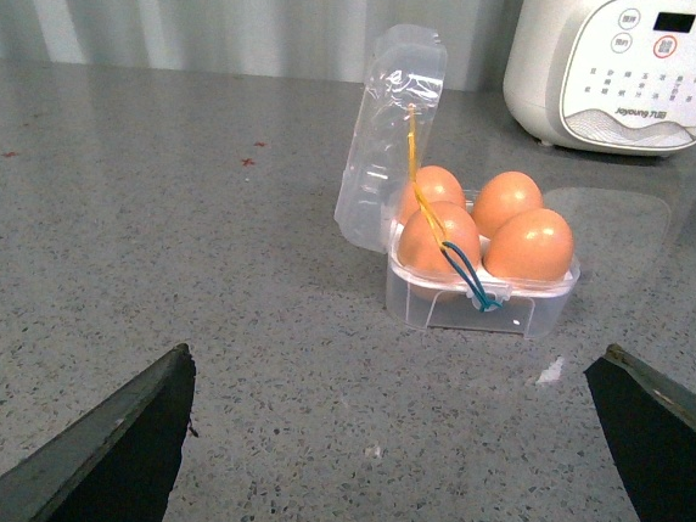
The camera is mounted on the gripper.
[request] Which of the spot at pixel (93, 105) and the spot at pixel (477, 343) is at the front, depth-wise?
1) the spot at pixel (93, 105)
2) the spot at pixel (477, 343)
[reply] 2
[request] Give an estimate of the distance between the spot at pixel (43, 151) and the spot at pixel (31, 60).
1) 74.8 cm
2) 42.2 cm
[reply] 2
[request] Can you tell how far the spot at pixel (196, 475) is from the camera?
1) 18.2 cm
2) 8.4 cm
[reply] 1
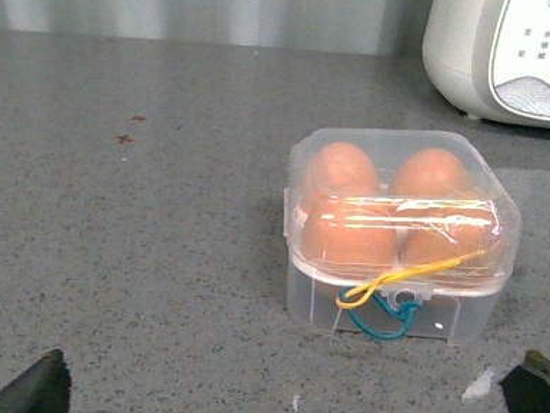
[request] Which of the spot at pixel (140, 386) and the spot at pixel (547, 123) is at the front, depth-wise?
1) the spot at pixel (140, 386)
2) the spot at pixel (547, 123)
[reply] 1
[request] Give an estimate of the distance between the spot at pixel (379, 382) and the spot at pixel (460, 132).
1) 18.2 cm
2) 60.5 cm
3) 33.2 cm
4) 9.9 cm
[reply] 3
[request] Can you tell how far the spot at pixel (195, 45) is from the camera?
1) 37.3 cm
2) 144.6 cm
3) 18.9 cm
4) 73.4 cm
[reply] 4
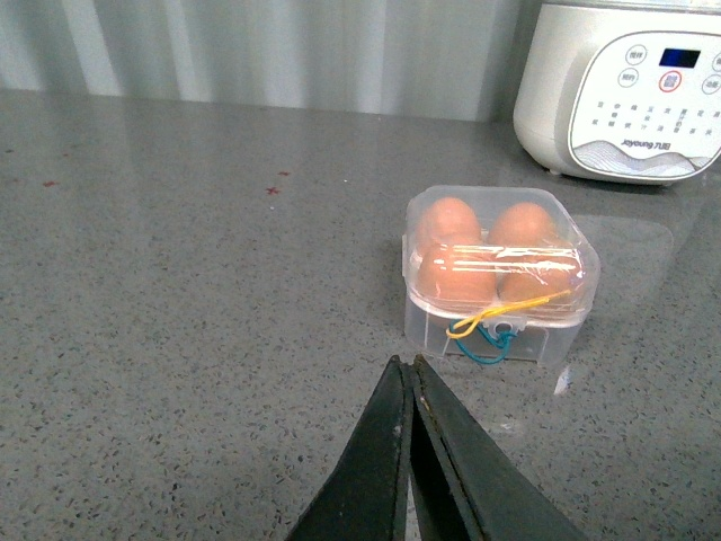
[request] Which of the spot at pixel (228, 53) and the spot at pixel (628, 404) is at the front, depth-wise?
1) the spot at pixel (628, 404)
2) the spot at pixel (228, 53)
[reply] 1
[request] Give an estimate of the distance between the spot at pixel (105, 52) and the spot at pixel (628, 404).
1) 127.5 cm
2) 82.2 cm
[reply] 2
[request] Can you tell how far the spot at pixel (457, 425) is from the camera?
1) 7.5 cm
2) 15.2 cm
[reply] 1
